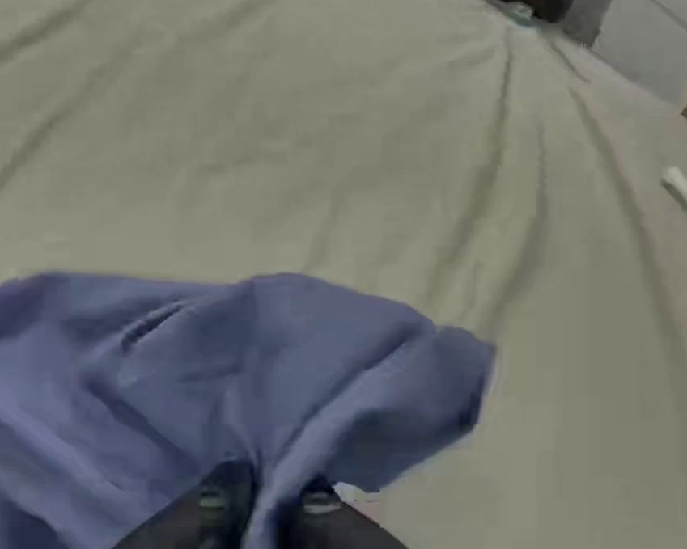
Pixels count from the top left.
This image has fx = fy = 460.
> Along the viewing direction, how far away is the point at (8, 31)?
Around 28.3 centimetres.
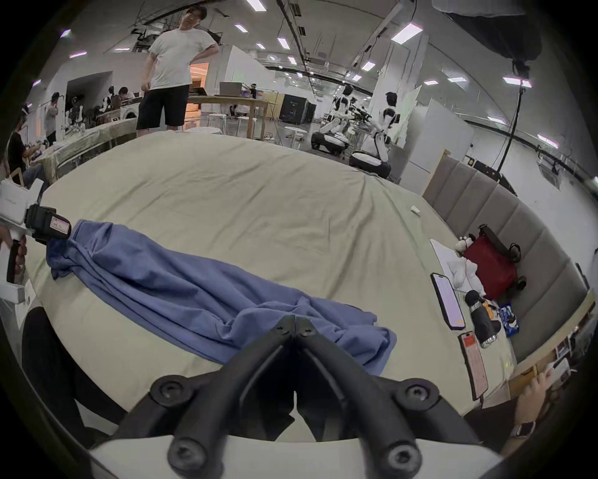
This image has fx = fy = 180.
> Along the viewing direction, how far away is the point at (377, 256)?
Around 37.4 centimetres.
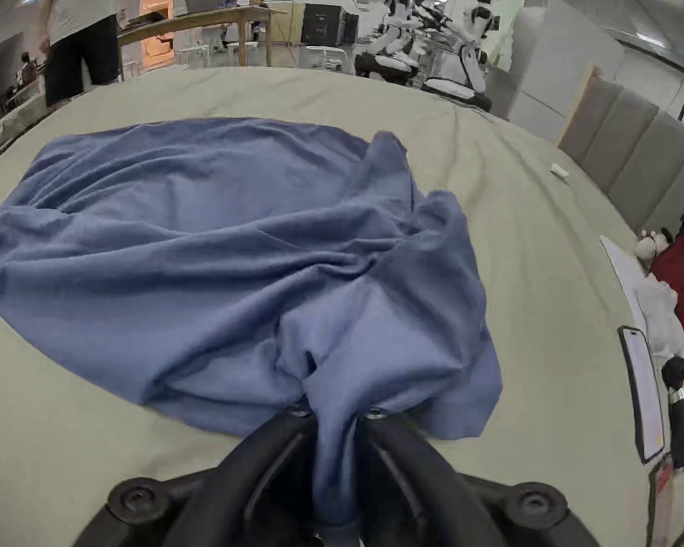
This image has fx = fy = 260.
> Along the viewing direction, how far away is the point at (519, 472)?
Around 10.3 centimetres.
